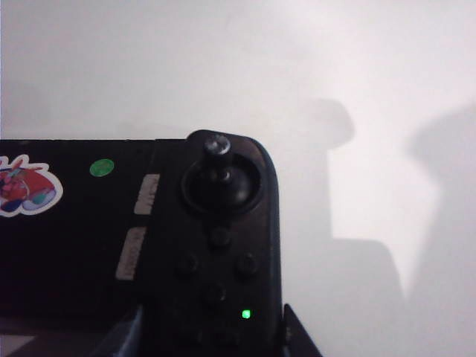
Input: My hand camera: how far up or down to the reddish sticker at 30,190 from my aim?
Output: Up 5 millimeters
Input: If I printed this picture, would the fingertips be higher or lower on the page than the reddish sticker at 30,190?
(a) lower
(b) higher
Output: a
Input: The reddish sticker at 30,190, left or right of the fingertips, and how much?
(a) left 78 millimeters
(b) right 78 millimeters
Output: a
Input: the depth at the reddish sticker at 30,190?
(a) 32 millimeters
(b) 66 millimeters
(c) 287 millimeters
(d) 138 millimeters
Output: d
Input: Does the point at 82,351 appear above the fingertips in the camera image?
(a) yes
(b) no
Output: b
